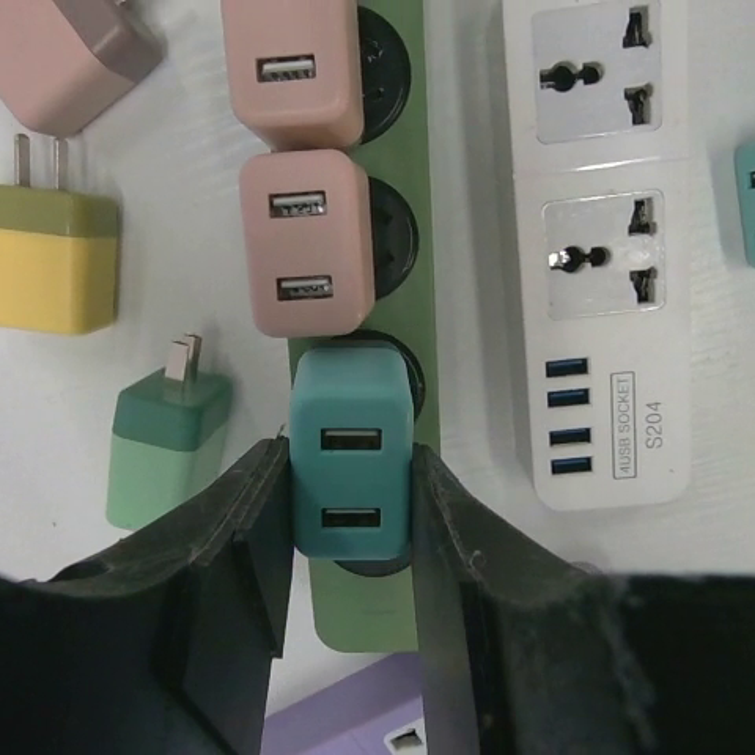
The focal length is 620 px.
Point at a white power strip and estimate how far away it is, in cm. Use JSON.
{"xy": [596, 69], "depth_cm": 16.7}
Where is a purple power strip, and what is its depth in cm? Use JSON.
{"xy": [349, 719], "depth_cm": 22.0}
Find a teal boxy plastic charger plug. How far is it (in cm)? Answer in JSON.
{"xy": [170, 423], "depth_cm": 18.3}
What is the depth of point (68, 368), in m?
0.22
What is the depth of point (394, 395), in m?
0.12
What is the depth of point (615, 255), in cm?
17.5
